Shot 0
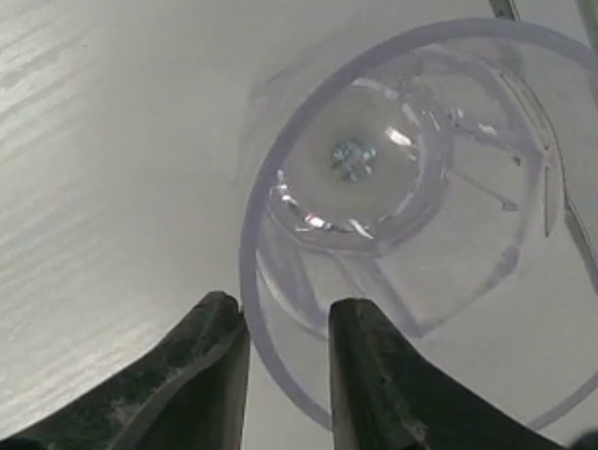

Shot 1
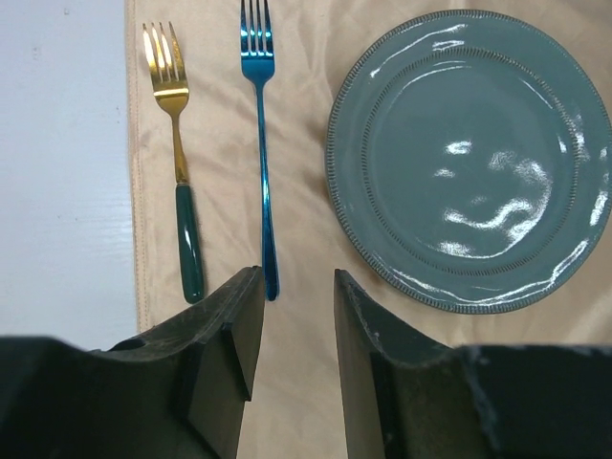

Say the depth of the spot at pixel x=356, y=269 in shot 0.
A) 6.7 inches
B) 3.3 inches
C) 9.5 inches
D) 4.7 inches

C

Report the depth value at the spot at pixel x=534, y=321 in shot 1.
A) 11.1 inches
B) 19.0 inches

A

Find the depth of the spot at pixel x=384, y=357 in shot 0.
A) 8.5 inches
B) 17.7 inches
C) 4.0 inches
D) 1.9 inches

C

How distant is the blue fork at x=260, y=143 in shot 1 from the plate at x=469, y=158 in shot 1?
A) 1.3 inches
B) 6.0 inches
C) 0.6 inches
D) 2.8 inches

B

